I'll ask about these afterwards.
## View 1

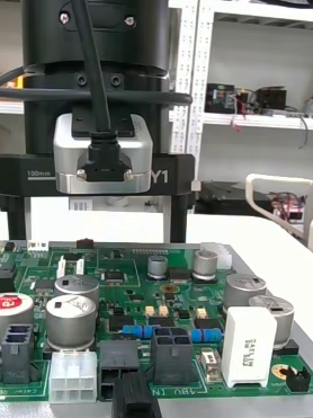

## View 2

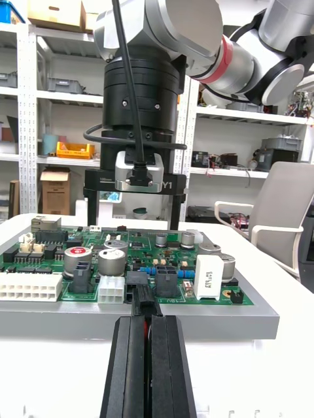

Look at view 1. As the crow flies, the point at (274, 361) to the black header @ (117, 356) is 6 cm.
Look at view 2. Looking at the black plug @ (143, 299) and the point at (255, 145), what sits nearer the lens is the black plug @ (143, 299).
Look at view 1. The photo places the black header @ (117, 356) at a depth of 14 cm.
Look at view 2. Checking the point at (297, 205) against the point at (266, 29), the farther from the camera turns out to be the point at (297, 205).
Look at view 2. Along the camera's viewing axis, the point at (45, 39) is 222 cm out.
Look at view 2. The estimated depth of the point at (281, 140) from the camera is 256 cm.
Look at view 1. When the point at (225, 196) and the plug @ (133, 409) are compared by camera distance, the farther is the point at (225, 196).
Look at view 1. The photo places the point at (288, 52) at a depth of 286 cm.
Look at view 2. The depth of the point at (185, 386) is 8 cm.
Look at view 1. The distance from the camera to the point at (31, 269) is 23 cm.
